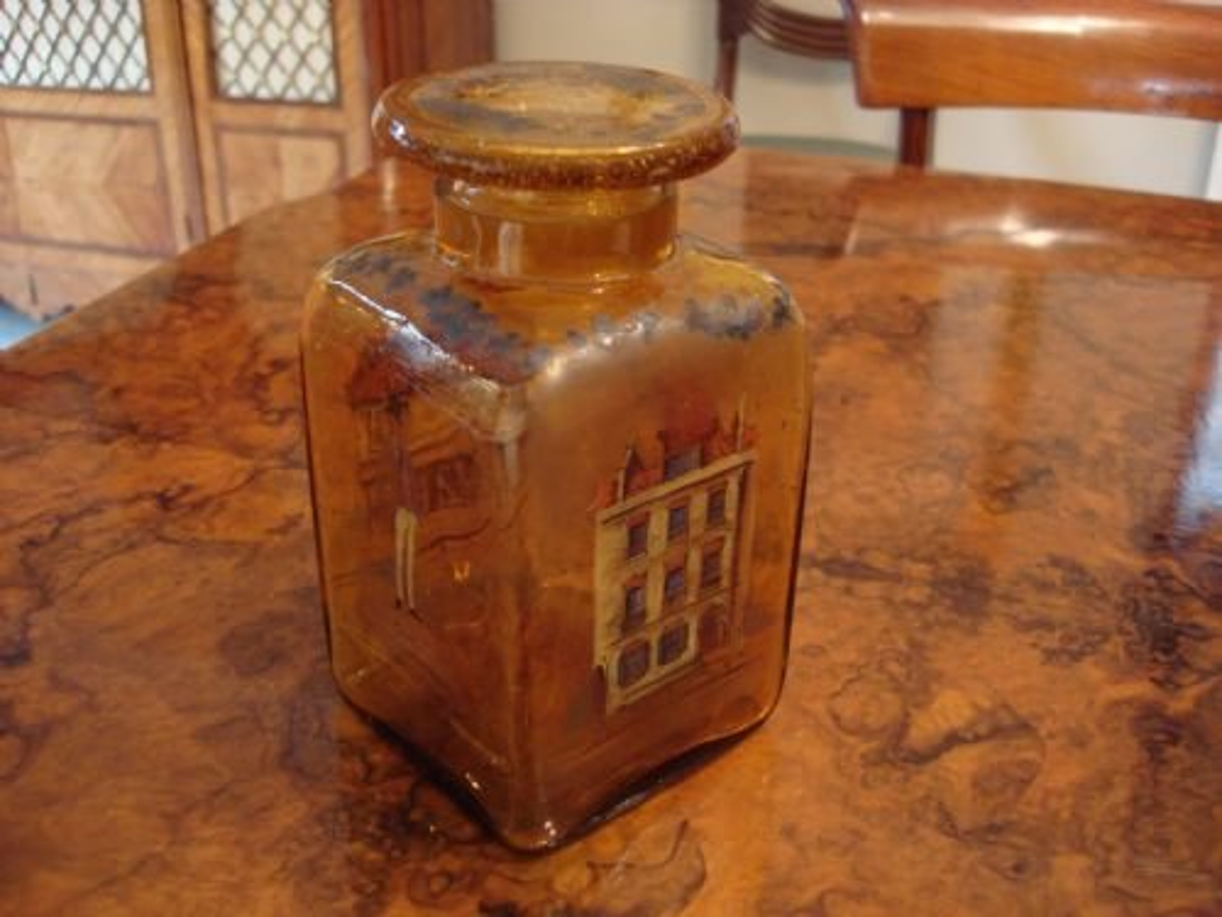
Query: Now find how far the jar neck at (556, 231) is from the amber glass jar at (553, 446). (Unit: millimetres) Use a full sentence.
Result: The distance separating the amber glass jar at (553, 446) and the jar neck at (556, 231) is roughly 44 mm.
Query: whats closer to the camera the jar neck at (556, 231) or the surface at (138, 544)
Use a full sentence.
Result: The nearer to the camera, of the jar neck at (556, 231) and the surface at (138, 544), is the jar neck at (556, 231).
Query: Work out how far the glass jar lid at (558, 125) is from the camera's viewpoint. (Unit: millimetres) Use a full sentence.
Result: From where the picture was taken, the glass jar lid at (558, 125) is about 422 mm away.
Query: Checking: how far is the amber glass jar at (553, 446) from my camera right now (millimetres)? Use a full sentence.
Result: The distance between the camera and the amber glass jar at (553, 446) comes out to 421 mm.
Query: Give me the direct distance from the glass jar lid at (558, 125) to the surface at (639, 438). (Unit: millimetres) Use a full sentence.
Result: distance from the glass jar lid at (558, 125) to the surface at (639, 438) is roughly 64 mm
